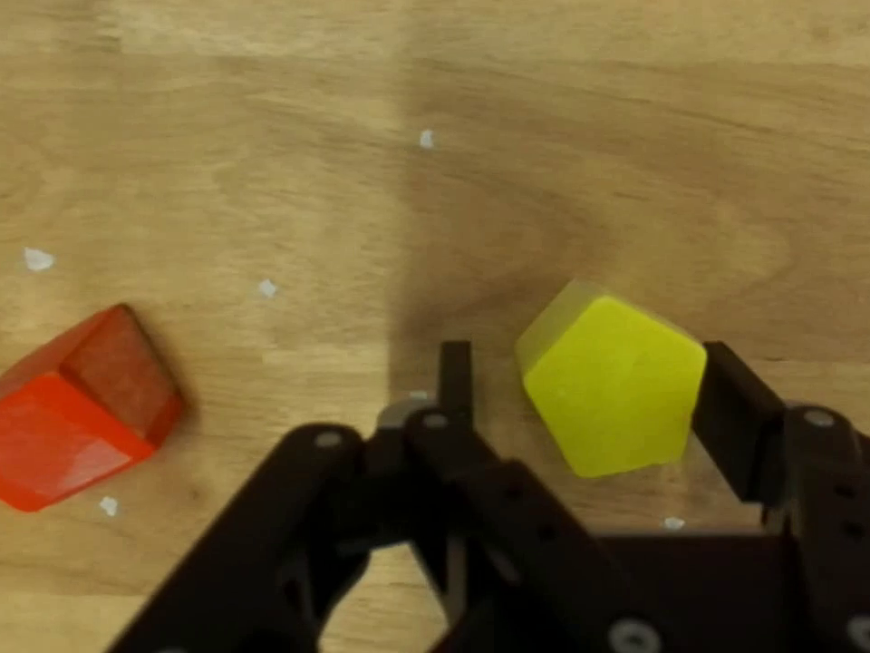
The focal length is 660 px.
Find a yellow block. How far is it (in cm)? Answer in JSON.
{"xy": [615, 391], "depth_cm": 14.9}
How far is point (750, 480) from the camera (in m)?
0.137
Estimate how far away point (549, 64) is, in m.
0.176
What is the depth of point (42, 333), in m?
0.191
